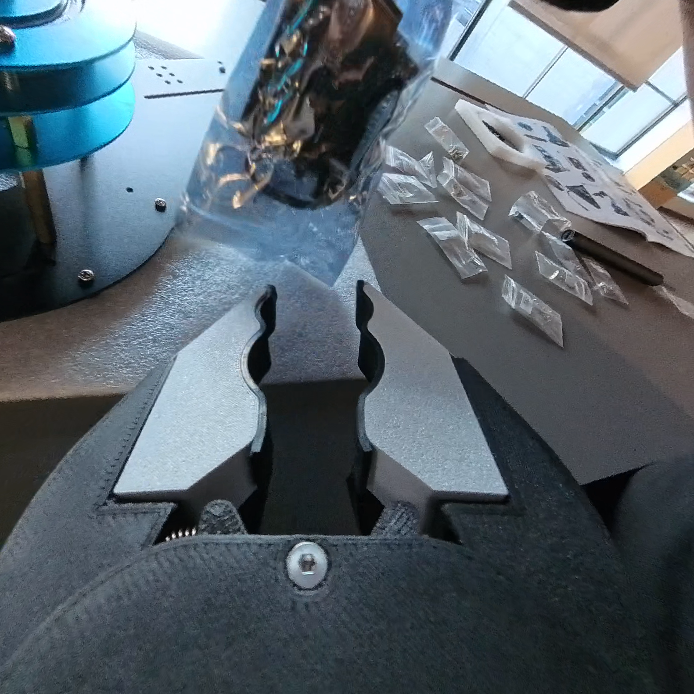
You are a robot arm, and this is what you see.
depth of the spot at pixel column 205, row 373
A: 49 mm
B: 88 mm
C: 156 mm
B

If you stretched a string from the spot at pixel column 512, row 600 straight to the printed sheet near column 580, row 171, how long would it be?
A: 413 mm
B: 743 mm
B

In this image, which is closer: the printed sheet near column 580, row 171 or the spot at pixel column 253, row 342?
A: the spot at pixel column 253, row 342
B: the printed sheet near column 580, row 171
A

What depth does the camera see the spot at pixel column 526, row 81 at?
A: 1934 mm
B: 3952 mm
B

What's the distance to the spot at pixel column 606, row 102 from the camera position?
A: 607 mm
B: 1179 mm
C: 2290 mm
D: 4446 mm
D

